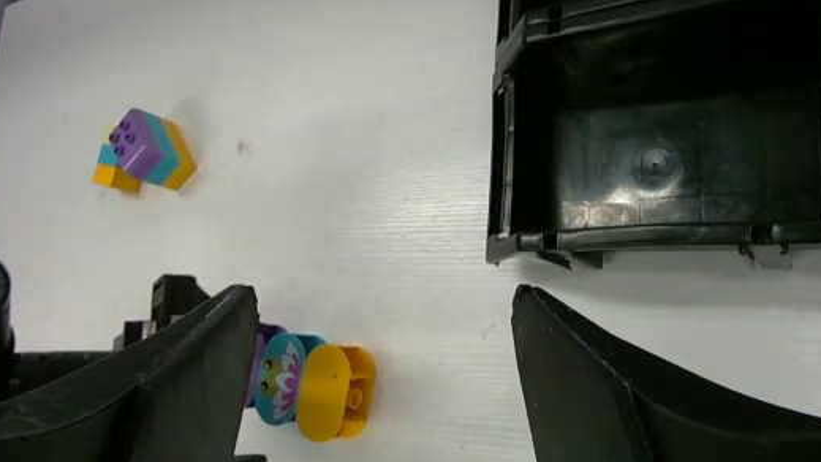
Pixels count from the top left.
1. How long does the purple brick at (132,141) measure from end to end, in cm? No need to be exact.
5 cm
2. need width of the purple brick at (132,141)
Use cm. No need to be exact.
4 cm
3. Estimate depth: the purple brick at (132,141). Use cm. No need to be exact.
53 cm
